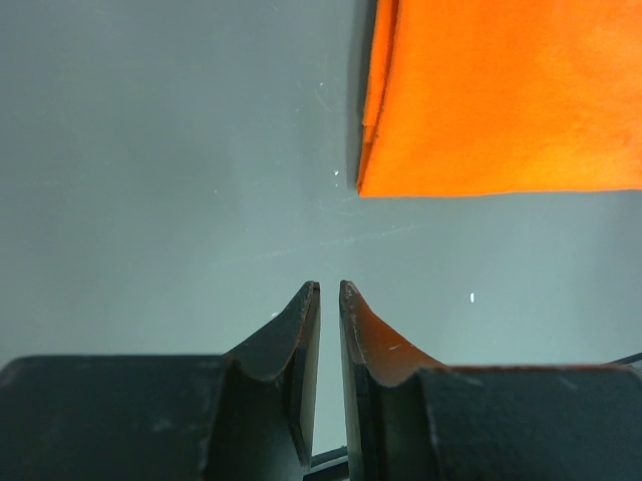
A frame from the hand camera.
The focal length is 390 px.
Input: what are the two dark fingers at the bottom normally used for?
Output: gripping and picking things up
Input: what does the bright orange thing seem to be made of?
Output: it looks like it's made of soft fabric.
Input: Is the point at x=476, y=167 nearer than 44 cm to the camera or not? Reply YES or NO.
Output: YES.
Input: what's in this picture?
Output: a folded orange cloth lies on a plain grey surface, with the two dark fingers of a gripper in the foreground.
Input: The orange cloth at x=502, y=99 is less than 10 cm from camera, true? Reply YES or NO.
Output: NO.
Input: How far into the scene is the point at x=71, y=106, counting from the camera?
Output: 16.2 cm.
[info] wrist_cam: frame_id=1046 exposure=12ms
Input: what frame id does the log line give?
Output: the frame id is 1046.
